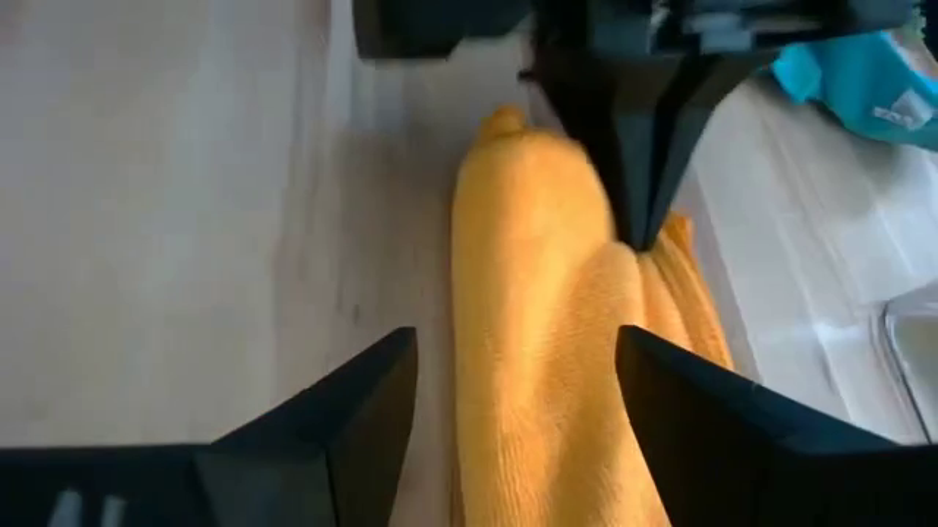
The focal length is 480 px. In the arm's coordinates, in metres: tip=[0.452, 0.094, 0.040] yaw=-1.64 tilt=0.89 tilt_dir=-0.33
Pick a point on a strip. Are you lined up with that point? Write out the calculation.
Strip: pixel (512, 344)
Where the gripper would land if it went straight down: (488, 371)
Gap right in the image ≈ 0.006 m
Gap up in the image ≈ 0.007 m
Image right, in the arm's axes = (cos(yaw), sin(yaw)) = (cos(-1.64), sin(-1.64)) = (-0.069, -0.998)
Image up, in the arm's axes = (-sin(yaw), cos(yaw)) = (0.998, -0.069)
Move = gap right × image right + gap up × image up = 0.006 × (-0.069, -0.998) + 0.007 × (0.998, -0.069) = (0.007, -0.006) m
Goal = tip + move = (0.452, 0.094) + (0.007, -0.006) = (0.459, 0.088) m
Distance to move = √(0.007² + (-0.006)²) = 0.009 m
Lined up (within 0.02 m)? 0.009 < 0.02, so yes
